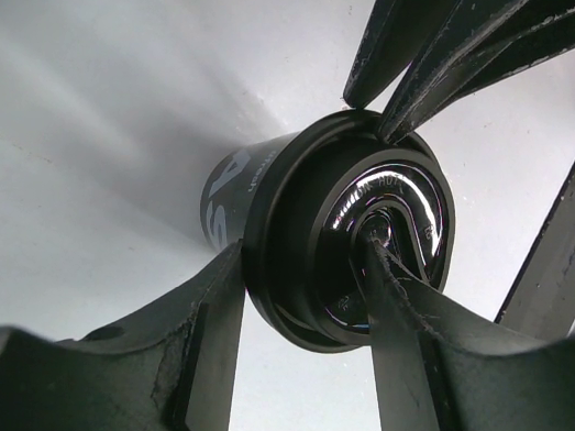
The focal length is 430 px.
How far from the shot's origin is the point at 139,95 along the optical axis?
0.668ft

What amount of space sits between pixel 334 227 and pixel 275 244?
20mm

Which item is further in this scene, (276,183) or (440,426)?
(276,183)

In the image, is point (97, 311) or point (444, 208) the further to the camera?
point (97, 311)

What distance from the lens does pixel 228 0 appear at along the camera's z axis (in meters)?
0.219

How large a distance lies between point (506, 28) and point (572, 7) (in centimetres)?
1.8

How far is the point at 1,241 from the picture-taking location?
184mm

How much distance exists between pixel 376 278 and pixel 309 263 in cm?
2.1

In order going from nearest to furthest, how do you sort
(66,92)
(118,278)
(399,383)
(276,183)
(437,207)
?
1. (399,383)
2. (276,183)
3. (437,207)
4. (66,92)
5. (118,278)

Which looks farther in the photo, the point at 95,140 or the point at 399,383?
the point at 95,140

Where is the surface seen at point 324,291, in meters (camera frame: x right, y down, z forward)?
(0.012, 0.024, 0.138)

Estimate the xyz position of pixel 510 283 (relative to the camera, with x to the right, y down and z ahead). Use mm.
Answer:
(204, 62, 382)

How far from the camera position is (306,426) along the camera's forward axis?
0.916 feet

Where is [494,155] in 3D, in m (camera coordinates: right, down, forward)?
(0.172, -0.050, 0.346)

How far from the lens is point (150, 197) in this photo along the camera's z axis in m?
0.212

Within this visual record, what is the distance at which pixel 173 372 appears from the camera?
7.1 centimetres

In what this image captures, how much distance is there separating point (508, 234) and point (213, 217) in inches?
11.38

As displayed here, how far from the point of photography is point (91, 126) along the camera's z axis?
0.641 ft

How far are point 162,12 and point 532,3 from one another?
0.528 feet

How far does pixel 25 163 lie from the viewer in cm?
18.5

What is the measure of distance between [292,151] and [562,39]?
94 mm

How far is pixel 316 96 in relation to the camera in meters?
0.253

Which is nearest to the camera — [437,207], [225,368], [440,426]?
[440,426]
